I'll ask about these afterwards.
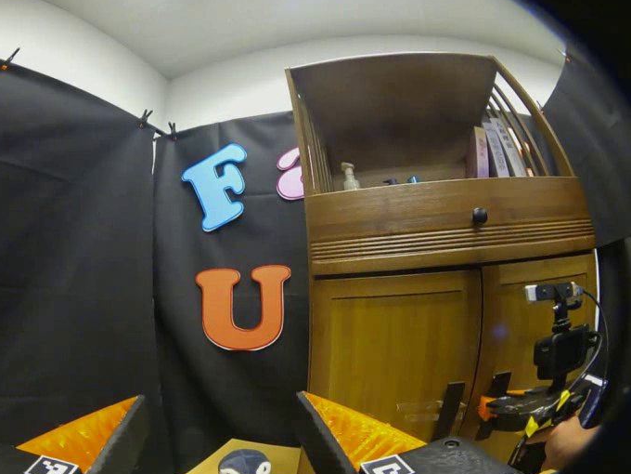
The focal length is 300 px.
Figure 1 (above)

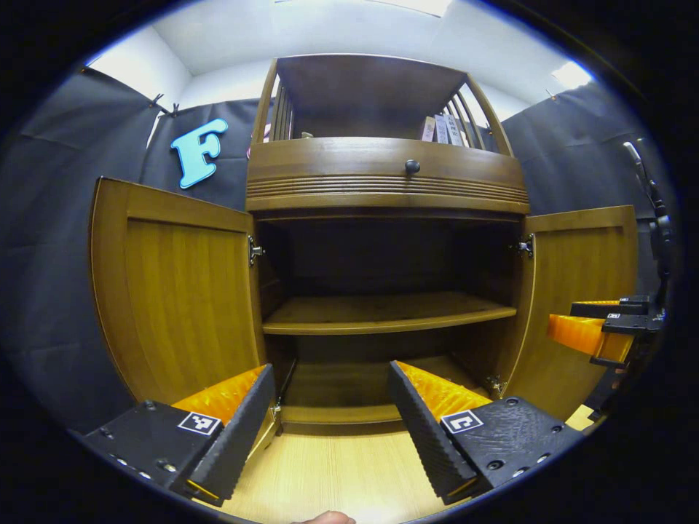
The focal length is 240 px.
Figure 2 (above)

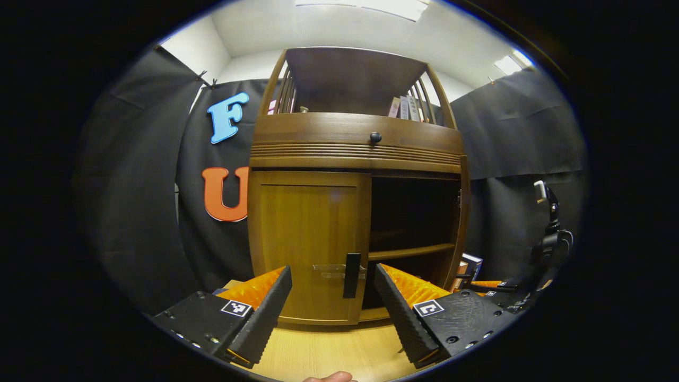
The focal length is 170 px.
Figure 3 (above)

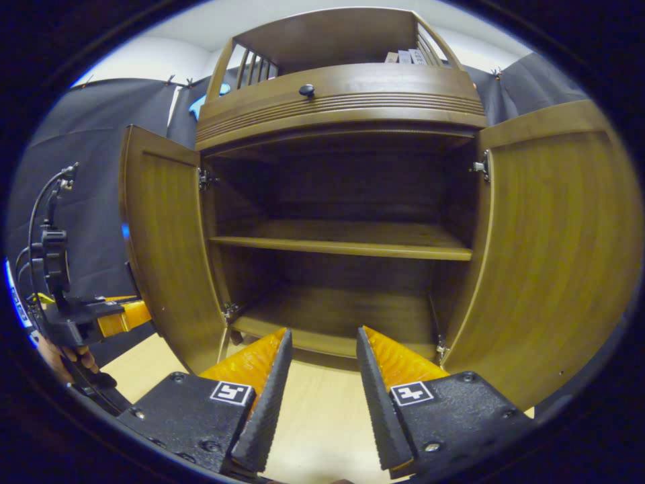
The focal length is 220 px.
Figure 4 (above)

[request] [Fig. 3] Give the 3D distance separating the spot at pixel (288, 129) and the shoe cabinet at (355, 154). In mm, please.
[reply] 155 millimeters
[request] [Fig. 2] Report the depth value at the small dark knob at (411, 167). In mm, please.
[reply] 337 millimeters
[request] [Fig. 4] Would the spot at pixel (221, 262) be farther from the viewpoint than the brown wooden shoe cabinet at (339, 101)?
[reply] yes
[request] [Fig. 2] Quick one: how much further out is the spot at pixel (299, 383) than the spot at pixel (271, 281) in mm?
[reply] 112 millimeters
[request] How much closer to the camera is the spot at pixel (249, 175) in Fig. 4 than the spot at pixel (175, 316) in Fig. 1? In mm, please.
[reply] 265 millimeters
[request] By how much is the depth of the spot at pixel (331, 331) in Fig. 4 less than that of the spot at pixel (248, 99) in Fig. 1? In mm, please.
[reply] 1076 millimeters
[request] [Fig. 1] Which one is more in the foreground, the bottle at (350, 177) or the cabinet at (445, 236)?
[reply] the cabinet
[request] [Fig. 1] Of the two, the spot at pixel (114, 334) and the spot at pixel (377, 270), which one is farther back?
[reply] the spot at pixel (114, 334)
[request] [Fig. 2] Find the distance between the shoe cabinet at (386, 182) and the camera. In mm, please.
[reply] 345 millimeters
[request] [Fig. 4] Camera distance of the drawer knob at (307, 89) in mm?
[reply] 258 millimeters
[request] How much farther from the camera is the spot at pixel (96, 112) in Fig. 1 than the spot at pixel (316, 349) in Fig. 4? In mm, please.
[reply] 249 millimeters
